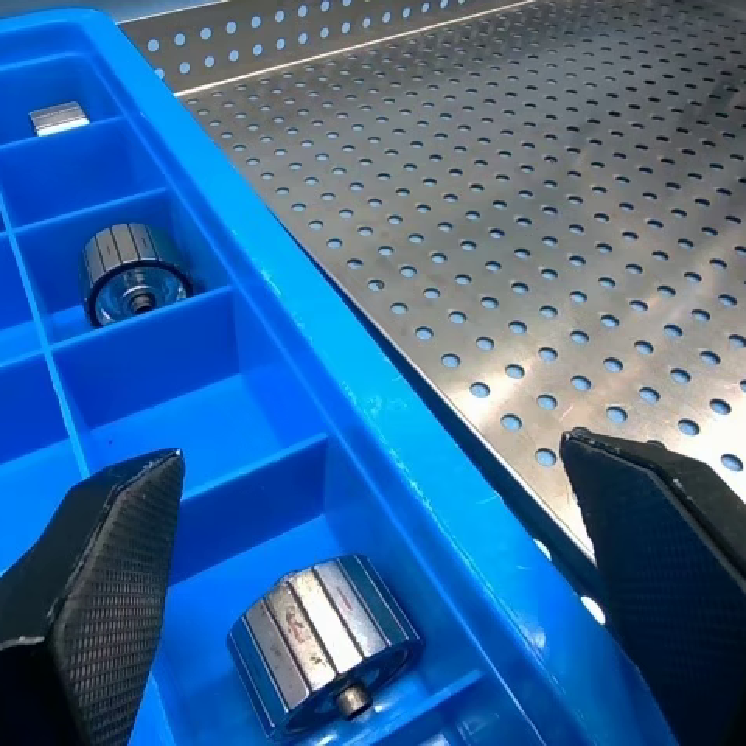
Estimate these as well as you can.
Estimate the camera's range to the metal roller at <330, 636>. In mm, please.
Around 108 mm.
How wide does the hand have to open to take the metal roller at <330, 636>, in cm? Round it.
Around 3 cm.
